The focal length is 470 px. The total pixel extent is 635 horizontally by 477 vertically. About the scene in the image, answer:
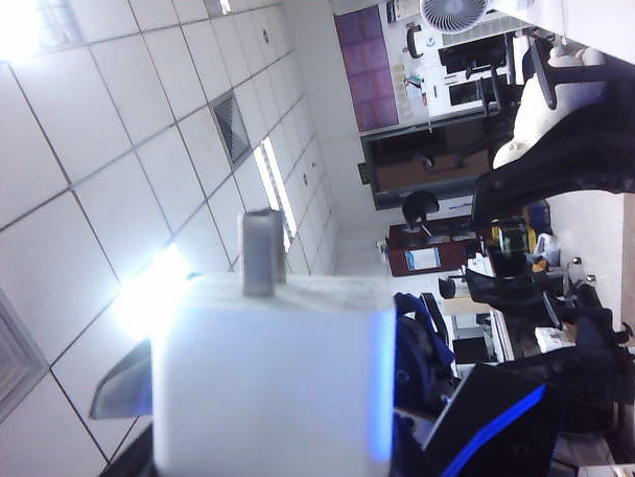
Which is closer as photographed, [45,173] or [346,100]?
[45,173]

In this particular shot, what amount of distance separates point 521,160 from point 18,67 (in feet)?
7.386

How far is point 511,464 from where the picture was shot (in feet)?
0.512

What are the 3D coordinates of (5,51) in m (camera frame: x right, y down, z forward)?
(-1.416, -0.847, 2.166)

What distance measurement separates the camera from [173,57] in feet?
11.567

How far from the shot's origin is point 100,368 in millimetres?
2451

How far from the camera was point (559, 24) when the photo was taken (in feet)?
3.814

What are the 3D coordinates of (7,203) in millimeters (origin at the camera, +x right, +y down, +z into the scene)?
(-1346, -152, 2085)

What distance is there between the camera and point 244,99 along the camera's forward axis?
4.620 metres

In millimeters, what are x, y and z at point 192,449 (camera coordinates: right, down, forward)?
(-23, 38, 87)

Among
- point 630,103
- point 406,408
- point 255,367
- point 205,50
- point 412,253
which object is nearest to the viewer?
point 255,367

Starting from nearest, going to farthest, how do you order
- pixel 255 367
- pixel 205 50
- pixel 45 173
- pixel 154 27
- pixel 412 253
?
pixel 255 367 → pixel 45 173 → pixel 154 27 → pixel 205 50 → pixel 412 253

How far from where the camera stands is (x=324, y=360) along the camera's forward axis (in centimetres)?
8.3

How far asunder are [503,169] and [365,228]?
16.150 ft

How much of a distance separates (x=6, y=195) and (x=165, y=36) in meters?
1.886

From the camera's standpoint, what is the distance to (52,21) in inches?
96.85

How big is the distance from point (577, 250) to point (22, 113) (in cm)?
384.4

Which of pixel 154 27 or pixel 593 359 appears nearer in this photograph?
pixel 593 359

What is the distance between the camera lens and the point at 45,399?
2.121 meters

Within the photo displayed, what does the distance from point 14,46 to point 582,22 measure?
2350mm

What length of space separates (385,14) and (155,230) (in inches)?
165.13

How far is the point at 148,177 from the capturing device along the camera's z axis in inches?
119.62

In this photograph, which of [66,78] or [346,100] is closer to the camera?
[66,78]
